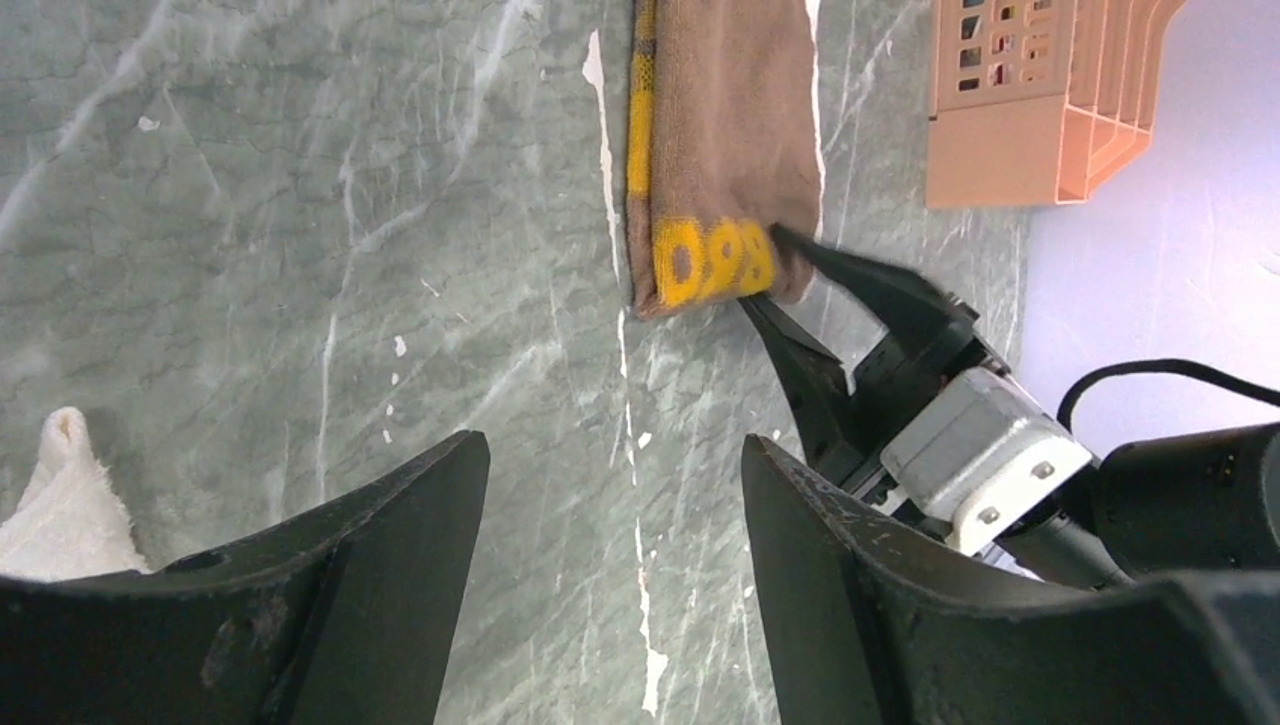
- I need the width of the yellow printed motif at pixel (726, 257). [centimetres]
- 3.2 centimetres.
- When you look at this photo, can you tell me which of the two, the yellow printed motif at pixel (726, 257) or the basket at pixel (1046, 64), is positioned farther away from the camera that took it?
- The basket.
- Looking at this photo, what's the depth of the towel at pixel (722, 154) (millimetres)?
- 294 millimetres.
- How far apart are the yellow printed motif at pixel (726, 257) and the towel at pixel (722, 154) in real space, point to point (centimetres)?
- 4.8 centimetres.
